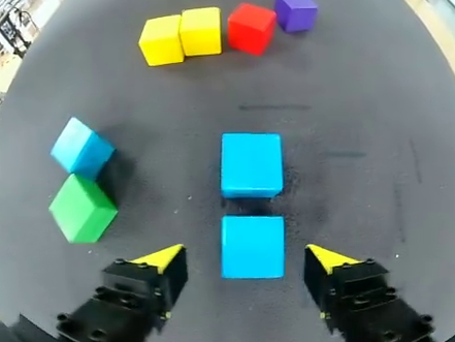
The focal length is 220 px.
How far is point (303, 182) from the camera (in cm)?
14.0
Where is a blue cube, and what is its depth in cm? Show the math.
Location: (252, 247)
Edge pixels: (221, 246), (285, 246)
Size in pixels = 285 - 221 = 64 px
Real size ≈ 3.0 cm
Distance from the camera = focal length · real size / size in pixels = 220 · 3.0 / 64 = 10.3 cm
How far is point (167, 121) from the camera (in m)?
0.143
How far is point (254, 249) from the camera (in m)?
0.098
